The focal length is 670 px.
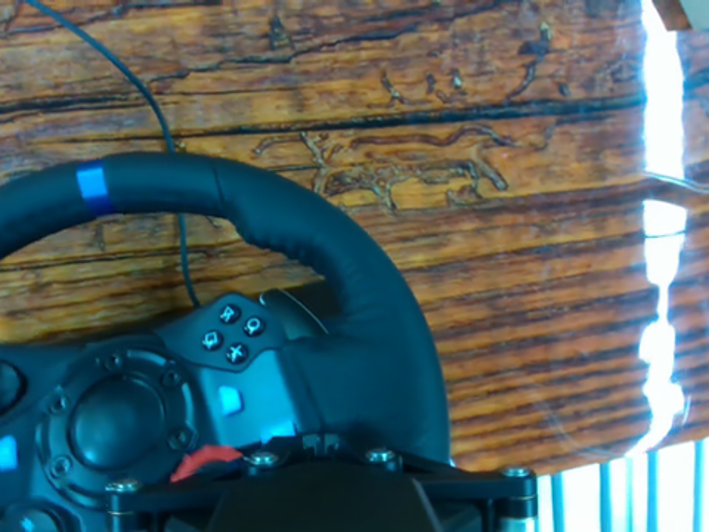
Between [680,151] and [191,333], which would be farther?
[680,151]

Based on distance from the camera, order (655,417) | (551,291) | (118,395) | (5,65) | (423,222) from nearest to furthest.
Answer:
(118,395) < (5,65) < (423,222) < (551,291) < (655,417)

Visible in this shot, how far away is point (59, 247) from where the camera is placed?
0.42m

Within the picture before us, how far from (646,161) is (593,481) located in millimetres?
250

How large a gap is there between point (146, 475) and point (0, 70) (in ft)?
0.86

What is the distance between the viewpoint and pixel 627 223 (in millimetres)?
483

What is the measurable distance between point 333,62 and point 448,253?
14.9cm

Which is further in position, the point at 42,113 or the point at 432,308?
the point at 432,308

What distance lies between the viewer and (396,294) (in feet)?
0.98

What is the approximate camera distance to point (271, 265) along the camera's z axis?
445 mm

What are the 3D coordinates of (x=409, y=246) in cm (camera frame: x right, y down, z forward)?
(3.8, -1.4, 45.9)

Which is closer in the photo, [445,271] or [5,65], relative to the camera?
[5,65]

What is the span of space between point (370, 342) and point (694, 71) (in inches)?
12.78

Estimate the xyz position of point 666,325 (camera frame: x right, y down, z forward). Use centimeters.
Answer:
(23.3, 4.5, 51.0)

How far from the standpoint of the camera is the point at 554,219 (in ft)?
1.55

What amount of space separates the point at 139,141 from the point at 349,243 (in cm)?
17.8

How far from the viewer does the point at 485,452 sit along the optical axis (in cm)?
51.2

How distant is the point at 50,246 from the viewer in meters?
0.42

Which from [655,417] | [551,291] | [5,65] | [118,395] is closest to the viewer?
[118,395]

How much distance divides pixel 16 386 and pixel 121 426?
0.05 meters

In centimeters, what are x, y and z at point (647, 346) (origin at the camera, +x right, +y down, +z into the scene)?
(22.0, 6.1, 51.2)

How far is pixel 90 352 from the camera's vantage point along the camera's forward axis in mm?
293

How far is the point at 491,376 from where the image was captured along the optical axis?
49.6 cm
